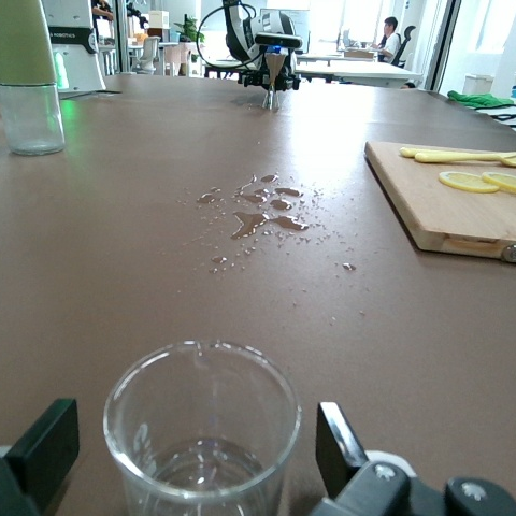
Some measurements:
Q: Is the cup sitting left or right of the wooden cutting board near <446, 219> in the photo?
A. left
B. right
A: A
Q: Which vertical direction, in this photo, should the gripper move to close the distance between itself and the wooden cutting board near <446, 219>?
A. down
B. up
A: B
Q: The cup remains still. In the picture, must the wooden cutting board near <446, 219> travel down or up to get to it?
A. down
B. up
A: A
